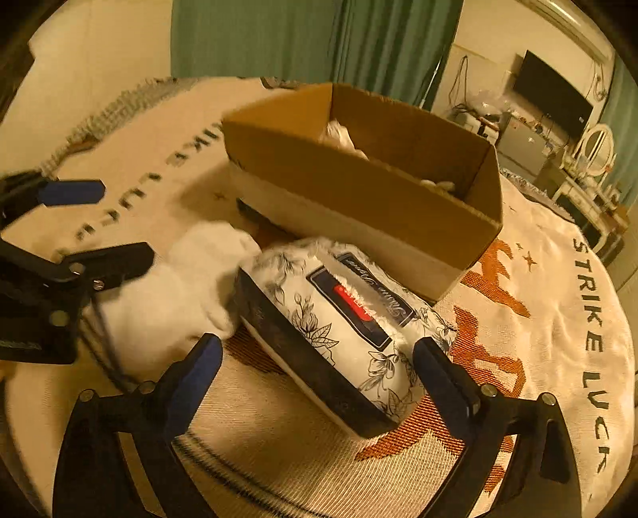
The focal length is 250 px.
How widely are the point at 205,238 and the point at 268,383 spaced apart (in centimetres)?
10.0

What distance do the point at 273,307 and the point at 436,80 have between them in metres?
2.181

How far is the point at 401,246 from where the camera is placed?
15.4 centimetres

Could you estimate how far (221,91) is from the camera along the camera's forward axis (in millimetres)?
438

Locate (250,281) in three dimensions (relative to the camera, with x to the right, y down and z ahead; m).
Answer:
(-0.034, 0.007, 0.122)

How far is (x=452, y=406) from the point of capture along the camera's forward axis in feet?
0.214

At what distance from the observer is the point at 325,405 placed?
10.8 centimetres

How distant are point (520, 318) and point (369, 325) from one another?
0.233 metres

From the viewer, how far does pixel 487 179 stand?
0.181m

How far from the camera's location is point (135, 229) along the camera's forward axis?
0.747 ft

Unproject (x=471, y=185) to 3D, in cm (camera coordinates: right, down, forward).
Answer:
(18.5, -9.9, 24.3)

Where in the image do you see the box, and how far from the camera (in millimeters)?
(359,187), 141 millimeters

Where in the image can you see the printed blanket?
(558, 319)

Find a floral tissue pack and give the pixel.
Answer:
(343, 331)

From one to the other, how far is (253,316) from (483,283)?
9.51 inches

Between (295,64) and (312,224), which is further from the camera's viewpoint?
(295,64)

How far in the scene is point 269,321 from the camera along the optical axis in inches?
4.66

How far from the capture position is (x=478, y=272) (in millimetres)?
238

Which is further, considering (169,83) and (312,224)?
(169,83)

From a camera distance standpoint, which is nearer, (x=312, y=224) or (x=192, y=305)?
(x=192, y=305)

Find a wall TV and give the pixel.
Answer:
(550, 96)
